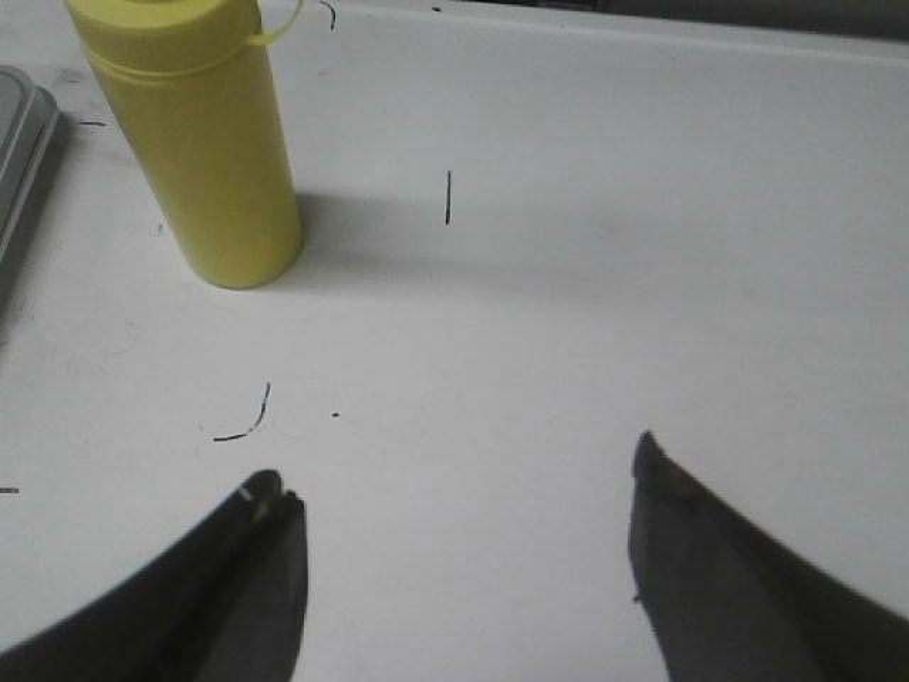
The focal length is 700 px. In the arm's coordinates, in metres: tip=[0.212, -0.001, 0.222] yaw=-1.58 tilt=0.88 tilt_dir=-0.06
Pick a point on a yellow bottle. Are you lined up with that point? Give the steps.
Yellow bottle: at (181, 67)
Where the gripper would land if lowered straight down: (440, 644)
Offset right in the picture: about -0.091 m
Offset up in the picture: about 0.163 m
Picture right, in the arm's axes = (cos(yaw), sin(yaw)) = (cos(-1.58), sin(-1.58)) = (-0.009, -1.000)
Picture up, in the arm's axes = (-sin(yaw), cos(yaw)) = (1.000, -0.009)
Move = offset right * picture right + offset up * picture up = -0.091 * (-0.009, -1.000) + 0.163 * (1.000, -0.009) = (0.164, 0.090) m
Target = tip + move = (0.212, -0.001) + (0.164, 0.090) = (0.376, 0.089) m
Distance to move = sqrt(0.164^2 + 0.090^2) = 0.187 m
Lined up (within 0.02 m)? 0.187 >= 0.02, so no
